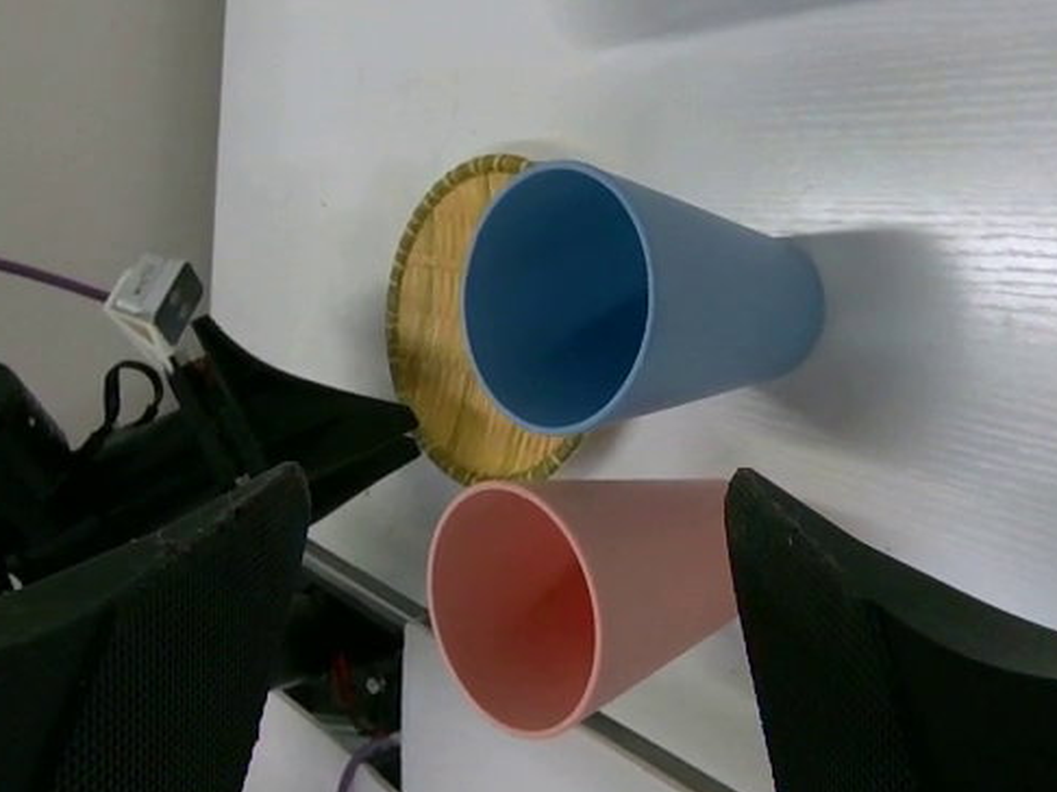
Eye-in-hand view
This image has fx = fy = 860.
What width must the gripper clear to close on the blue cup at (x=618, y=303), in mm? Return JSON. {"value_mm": 75}
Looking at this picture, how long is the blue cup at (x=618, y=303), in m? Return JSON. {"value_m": 0.125}
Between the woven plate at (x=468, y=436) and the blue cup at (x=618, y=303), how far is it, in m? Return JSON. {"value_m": 0.172}
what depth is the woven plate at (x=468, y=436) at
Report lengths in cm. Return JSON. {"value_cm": 47.8}
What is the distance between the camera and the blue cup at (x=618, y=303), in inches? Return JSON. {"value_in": 13.2}
